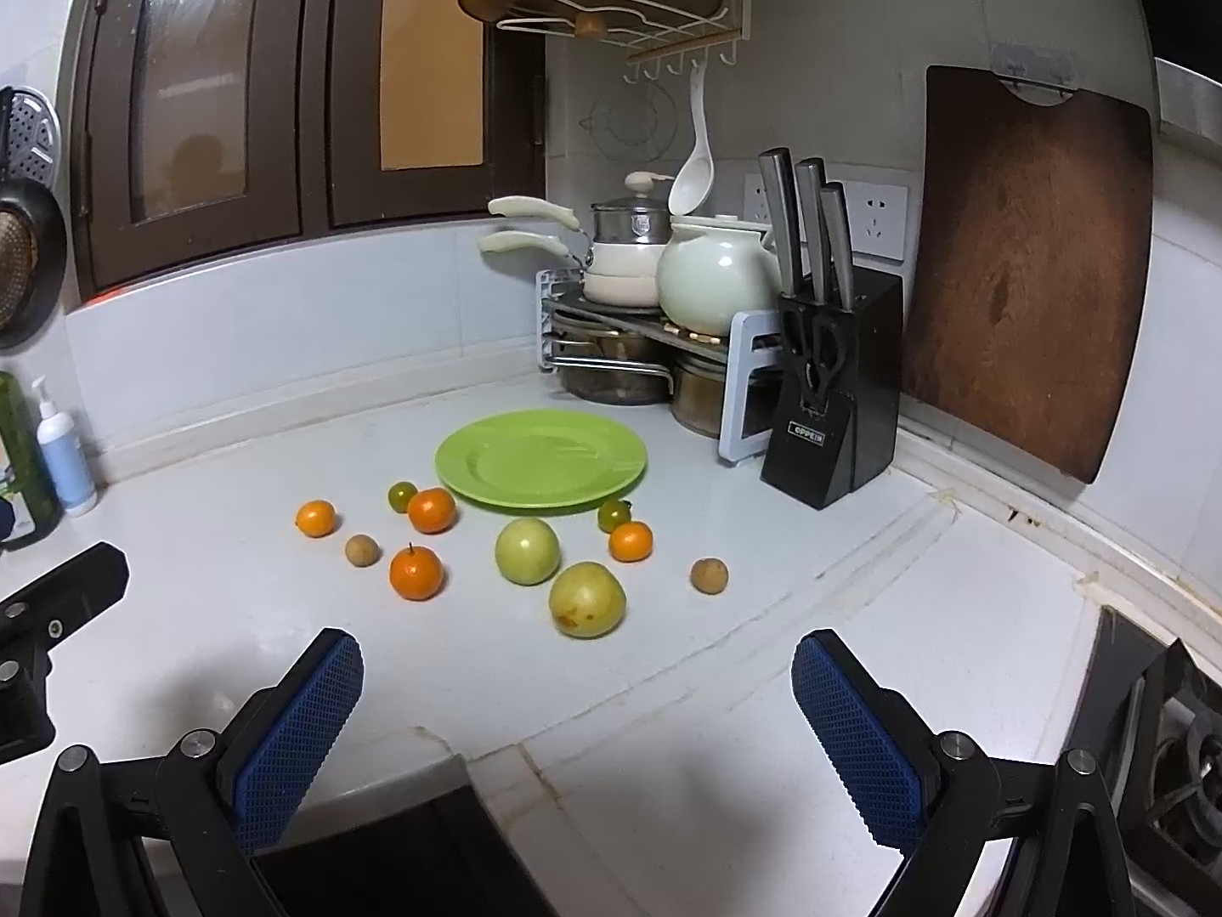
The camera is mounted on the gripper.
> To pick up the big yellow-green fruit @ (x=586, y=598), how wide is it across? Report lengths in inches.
1.9
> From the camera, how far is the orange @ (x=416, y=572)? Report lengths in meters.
0.357
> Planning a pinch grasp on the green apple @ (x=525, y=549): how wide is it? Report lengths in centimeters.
4.8
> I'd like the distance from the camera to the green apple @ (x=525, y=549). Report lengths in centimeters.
37.3
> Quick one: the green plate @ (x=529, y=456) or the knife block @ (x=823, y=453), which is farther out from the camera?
green plate
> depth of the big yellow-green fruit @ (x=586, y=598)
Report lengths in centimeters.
32.0
